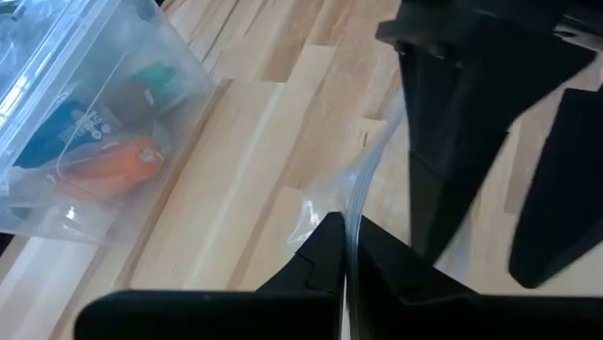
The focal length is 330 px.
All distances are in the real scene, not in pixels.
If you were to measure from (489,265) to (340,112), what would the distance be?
17.7 cm

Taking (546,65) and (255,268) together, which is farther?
(255,268)

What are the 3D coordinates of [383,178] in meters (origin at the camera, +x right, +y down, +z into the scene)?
(0.068, 0.007, 0.276)

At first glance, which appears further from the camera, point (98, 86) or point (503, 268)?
point (98, 86)

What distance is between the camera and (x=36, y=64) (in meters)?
0.22

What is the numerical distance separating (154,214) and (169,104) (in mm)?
121

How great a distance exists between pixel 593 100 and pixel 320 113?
0.23m

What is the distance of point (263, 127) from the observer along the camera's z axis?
1.110ft

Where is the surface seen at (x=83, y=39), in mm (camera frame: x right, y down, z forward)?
(-154, -92, 232)

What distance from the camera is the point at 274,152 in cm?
32.1

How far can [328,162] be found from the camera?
297 millimetres

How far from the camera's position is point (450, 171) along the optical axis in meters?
0.09

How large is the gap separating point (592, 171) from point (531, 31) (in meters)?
0.07

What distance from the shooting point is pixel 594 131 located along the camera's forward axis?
0.11m

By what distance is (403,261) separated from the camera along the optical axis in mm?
70

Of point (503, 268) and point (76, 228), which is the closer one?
point (503, 268)

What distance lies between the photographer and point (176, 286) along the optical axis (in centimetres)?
29.4
